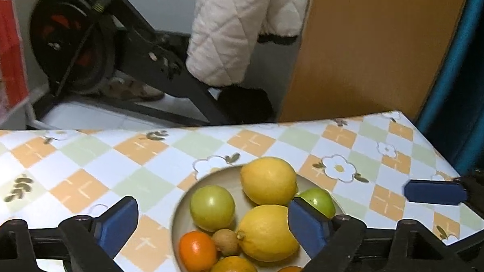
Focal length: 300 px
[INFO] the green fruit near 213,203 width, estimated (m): 0.044
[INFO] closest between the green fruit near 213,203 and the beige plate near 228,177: green fruit
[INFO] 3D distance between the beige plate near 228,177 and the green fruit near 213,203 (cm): 6.8
